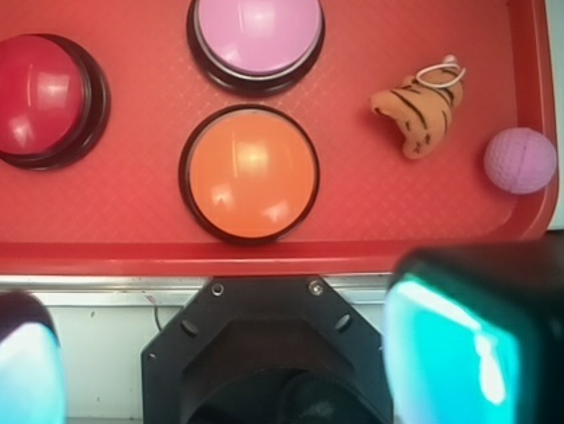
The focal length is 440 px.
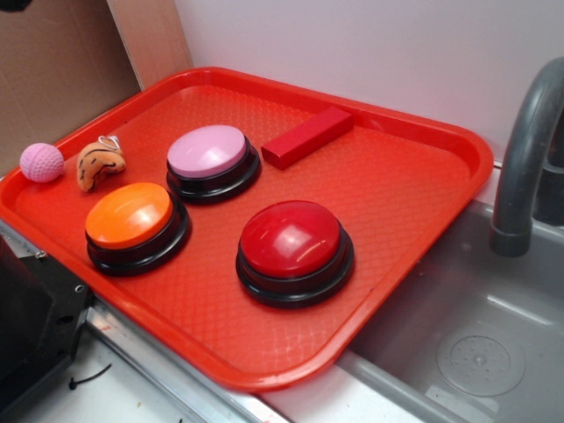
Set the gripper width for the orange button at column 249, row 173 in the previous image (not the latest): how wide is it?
0.080 m
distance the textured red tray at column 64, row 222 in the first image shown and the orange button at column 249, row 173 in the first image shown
0.125 m
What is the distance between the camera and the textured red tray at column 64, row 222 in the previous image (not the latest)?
0.280 m
